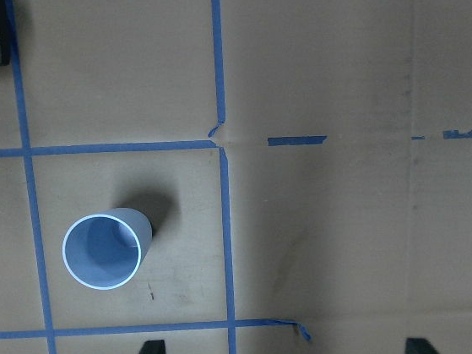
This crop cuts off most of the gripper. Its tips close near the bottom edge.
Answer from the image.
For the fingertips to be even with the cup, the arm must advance 0.31 metres.
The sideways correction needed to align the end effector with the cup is 0.20 metres to the left.
